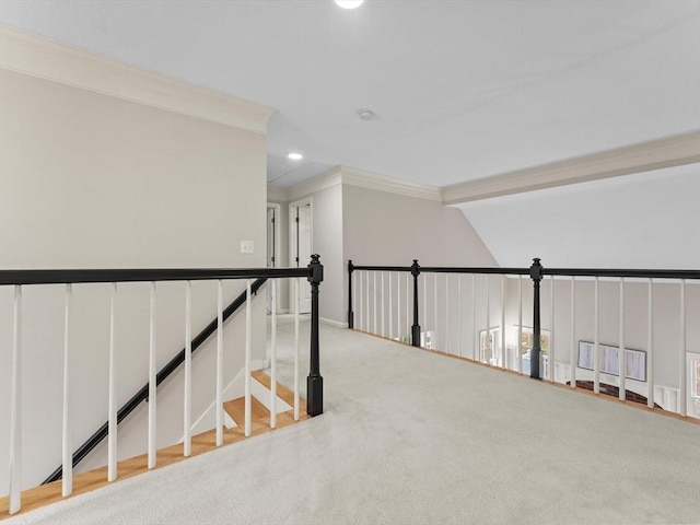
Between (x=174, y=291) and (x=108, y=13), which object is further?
(x=174, y=291)

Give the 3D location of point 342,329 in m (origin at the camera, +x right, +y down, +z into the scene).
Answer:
(-0.10, 0.94, 4.53)

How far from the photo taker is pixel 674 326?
6.04 meters

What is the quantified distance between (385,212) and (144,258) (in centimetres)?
356

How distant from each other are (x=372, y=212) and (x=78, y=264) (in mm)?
3656

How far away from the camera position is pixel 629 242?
5.21 meters

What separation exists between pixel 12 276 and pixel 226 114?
218cm

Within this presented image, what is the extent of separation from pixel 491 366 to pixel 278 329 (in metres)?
2.87

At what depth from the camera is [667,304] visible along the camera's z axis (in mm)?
6059

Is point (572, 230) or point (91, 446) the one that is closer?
point (91, 446)

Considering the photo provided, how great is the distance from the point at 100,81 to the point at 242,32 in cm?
116

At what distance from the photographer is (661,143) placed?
3.59 meters

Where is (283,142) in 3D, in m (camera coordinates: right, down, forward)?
(-0.77, -1.39, 3.76)

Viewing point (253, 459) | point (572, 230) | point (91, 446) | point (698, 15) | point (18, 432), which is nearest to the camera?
point (18, 432)

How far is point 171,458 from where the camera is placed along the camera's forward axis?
1470 mm

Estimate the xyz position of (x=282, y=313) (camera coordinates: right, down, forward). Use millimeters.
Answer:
(-1240, 937, 5988)

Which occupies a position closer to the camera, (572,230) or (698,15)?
(698,15)

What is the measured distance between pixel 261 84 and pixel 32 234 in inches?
73.9

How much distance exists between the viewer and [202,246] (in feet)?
8.97

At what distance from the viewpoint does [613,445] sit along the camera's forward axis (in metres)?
1.59

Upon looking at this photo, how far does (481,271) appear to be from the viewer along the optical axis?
291 centimetres

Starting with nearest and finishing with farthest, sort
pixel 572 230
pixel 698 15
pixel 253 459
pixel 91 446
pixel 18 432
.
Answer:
pixel 18 432 < pixel 253 459 < pixel 698 15 < pixel 91 446 < pixel 572 230

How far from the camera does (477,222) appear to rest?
666cm
